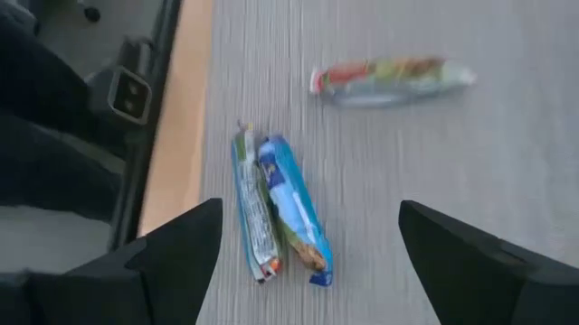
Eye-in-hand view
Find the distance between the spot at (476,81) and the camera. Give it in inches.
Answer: Roughly 9.9 inches.
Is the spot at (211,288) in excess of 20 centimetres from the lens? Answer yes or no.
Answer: Yes.
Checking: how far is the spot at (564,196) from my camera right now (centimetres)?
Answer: Roughly 22.0 centimetres.
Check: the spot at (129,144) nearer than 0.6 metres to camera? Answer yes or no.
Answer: Yes.
